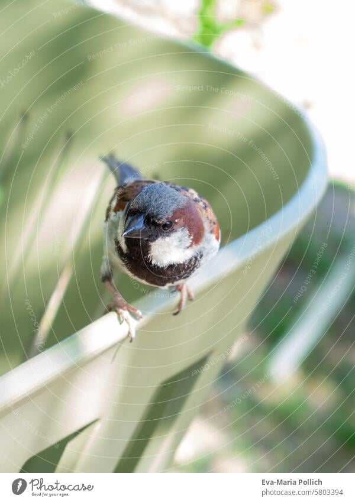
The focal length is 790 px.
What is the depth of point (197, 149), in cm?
49.9
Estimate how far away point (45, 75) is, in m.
0.50
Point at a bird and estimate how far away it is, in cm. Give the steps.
Location: (155, 236)
Endpoints: (132, 339), (155, 180)
Apparent size = √((155 − 132)² + (339 − 180)²) = 161 px
Actual size ≈ 7.8 cm
Distance = focal length × actual size ÷ apparent size = 790 × 7.8 ÷ 161 = 38.3 cm
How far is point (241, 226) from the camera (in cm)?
47.4
